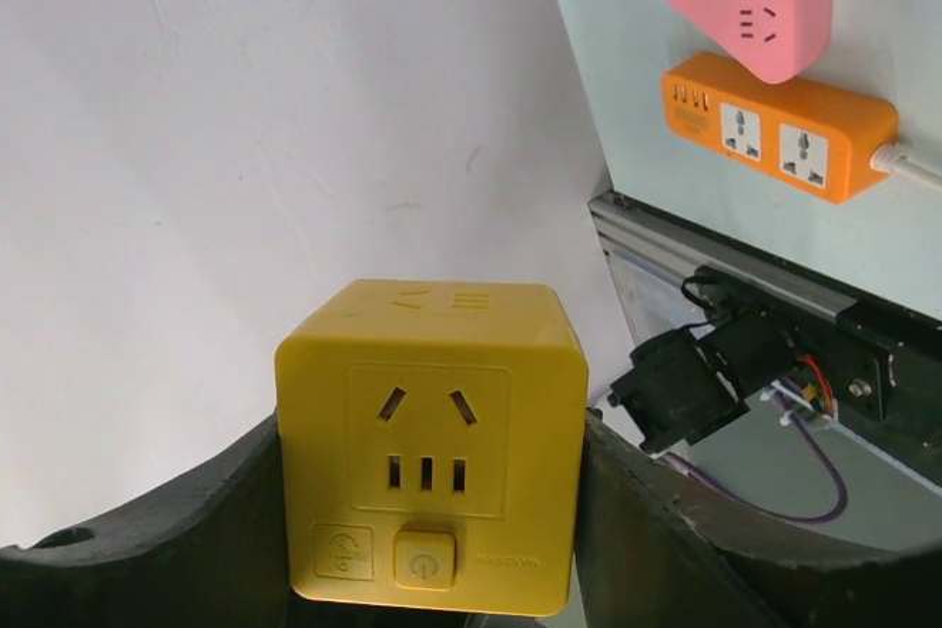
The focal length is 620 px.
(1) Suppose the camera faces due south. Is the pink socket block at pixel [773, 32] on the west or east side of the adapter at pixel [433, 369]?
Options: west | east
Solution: west
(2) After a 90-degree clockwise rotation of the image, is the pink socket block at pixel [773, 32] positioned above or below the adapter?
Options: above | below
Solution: below
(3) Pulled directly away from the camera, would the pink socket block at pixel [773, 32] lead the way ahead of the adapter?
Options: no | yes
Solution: yes
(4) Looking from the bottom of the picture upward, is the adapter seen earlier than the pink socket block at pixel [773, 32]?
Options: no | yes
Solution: yes
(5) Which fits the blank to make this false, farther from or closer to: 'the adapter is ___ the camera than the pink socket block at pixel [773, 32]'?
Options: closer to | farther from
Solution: farther from
